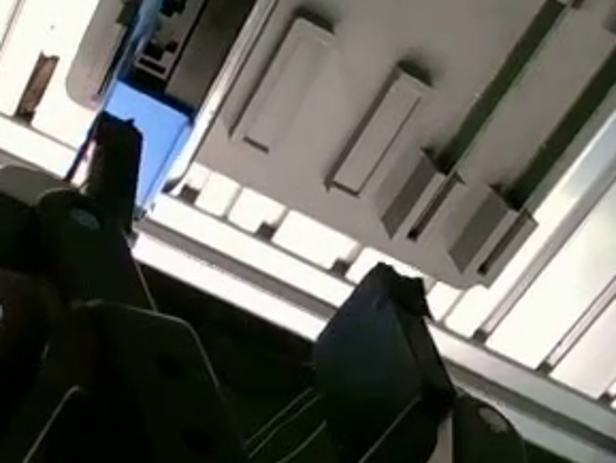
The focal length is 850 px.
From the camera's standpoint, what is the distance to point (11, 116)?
1.158ft

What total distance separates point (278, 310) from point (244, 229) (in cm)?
4.5

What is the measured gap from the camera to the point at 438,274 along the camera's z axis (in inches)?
15.61

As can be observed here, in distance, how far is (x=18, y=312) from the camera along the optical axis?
9.9 cm

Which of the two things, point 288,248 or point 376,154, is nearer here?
point 376,154

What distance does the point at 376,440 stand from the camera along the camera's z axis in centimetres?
12.4

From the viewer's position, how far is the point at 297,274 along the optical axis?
1.311ft

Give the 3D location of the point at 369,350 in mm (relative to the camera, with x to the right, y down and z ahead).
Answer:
(10, 20, 139)

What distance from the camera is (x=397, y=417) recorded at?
0.408 ft

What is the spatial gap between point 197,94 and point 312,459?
1381mm

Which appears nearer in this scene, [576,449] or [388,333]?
[388,333]

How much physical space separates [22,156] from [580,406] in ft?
0.997

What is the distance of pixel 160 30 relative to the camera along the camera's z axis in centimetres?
19.4

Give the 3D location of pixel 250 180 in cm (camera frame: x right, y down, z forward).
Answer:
(-2.5, -2.2, 36.8)

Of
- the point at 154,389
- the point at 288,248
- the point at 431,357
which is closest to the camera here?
the point at 154,389

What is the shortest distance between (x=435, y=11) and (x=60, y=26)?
150 millimetres

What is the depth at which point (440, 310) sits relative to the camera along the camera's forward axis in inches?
16.36

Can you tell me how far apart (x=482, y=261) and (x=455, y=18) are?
3.93 inches

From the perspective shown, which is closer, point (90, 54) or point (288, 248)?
point (90, 54)

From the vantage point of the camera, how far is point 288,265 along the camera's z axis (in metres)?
0.397

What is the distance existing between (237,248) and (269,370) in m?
1.050

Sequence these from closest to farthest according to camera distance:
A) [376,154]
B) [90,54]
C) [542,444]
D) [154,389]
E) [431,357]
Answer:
[154,389] → [431,357] → [90,54] → [376,154] → [542,444]

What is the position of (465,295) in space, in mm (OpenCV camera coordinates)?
(73, 31, 414)
